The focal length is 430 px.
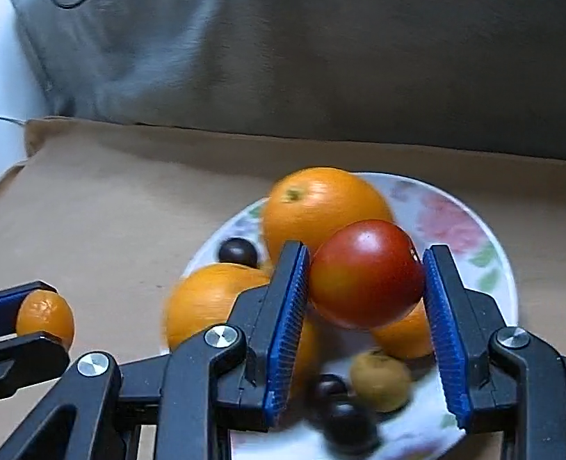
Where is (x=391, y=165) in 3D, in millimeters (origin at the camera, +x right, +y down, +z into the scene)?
(70, -41, 267)

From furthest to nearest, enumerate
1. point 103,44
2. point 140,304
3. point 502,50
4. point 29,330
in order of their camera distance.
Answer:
point 103,44, point 140,304, point 502,50, point 29,330

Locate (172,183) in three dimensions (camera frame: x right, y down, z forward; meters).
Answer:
(-0.096, -0.037, 0.364)

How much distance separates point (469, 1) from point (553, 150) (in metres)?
0.106

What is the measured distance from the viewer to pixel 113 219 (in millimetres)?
366

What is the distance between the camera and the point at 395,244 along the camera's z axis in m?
0.111

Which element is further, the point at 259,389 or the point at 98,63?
the point at 98,63

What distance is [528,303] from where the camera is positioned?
187mm

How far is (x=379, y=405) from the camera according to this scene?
6.88 inches

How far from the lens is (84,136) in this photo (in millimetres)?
483

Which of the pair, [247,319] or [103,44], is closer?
[247,319]

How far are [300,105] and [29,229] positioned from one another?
0.336m

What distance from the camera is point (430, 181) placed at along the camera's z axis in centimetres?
24.9

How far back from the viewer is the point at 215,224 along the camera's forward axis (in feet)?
1.026

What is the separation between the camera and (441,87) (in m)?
0.219

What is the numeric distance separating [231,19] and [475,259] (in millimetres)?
200

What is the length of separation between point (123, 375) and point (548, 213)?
22.0cm

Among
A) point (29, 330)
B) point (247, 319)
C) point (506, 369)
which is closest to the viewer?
point (506, 369)

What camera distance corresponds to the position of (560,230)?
19.7cm

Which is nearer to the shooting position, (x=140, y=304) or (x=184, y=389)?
(x=184, y=389)

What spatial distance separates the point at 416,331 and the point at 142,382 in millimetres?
130

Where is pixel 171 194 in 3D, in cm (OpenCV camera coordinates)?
(-9.5, -2.7, 35.4)

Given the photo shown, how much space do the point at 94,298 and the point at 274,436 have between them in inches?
7.59
